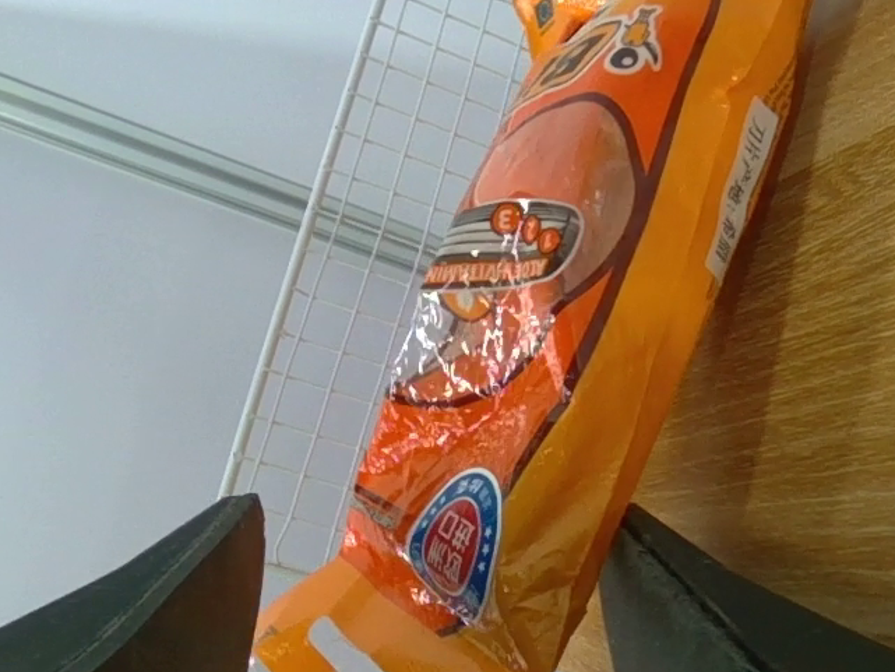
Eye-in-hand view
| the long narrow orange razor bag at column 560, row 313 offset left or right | right 2cm |
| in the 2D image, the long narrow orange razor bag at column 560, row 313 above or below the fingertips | above |
